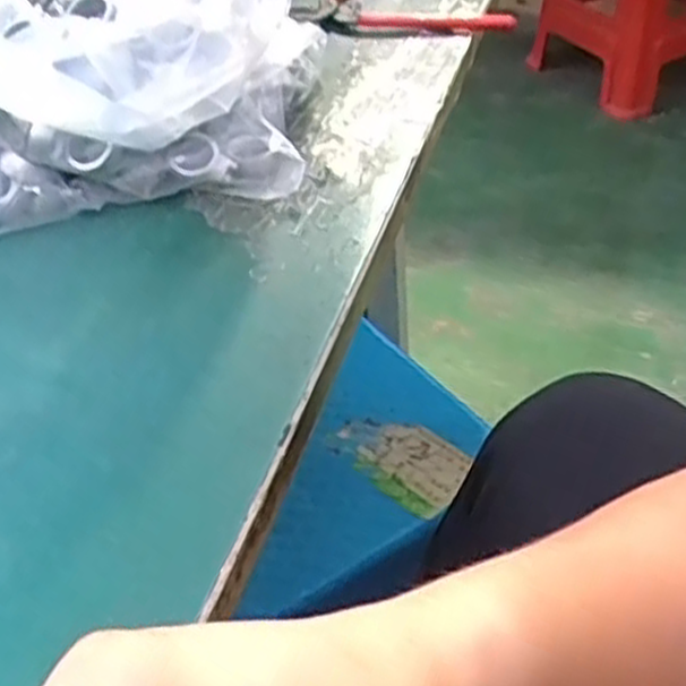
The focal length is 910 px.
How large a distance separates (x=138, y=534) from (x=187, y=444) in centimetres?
3.9

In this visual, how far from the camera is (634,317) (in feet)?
4.670

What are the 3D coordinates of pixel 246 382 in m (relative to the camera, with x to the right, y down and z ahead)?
(-0.036, 0.014, 0.338)

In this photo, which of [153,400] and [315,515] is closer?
[153,400]

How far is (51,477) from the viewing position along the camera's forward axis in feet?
1.009

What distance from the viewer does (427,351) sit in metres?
1.389

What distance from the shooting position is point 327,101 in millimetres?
494

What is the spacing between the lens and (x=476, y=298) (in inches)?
57.16

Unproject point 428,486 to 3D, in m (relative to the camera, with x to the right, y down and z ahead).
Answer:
(0.058, 0.097, 0.612)

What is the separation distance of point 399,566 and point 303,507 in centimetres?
7.5

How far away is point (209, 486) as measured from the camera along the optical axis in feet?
0.983

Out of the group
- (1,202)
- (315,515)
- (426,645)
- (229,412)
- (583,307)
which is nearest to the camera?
(426,645)

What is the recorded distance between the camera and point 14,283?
396 millimetres

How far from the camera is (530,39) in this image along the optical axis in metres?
1.874

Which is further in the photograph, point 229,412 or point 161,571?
point 229,412

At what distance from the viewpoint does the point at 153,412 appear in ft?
1.078

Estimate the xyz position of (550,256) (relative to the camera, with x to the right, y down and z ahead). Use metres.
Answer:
(0.362, -0.151, 1.568)

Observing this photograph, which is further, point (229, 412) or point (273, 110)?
point (273, 110)

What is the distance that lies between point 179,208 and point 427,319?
1013 mm

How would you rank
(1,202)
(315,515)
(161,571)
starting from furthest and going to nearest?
(315,515) → (1,202) → (161,571)

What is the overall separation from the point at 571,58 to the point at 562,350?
2.408ft

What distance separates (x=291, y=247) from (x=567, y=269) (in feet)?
3.952

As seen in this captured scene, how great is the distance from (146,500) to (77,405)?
0.186 ft
